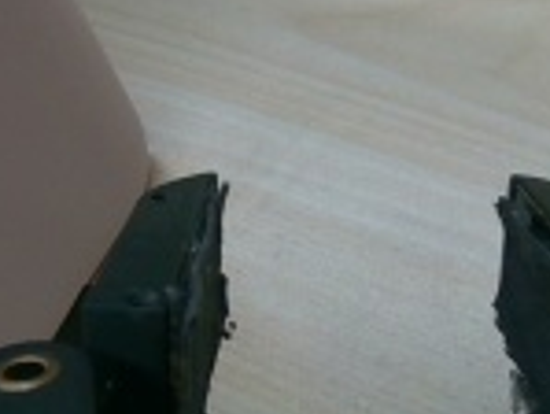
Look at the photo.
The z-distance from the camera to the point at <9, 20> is 140 mm.
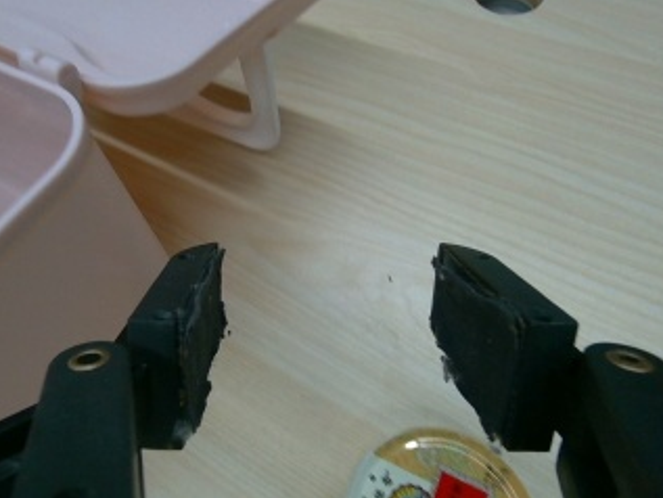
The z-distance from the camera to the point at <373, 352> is 224 mm.
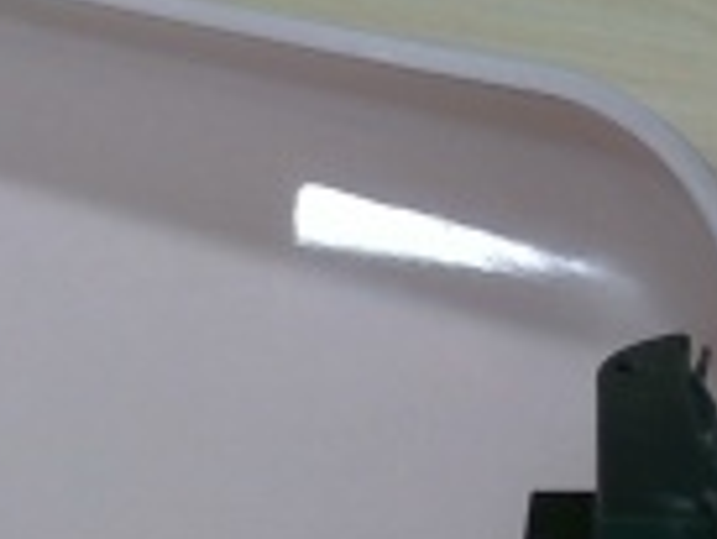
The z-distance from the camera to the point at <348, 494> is 165 mm.
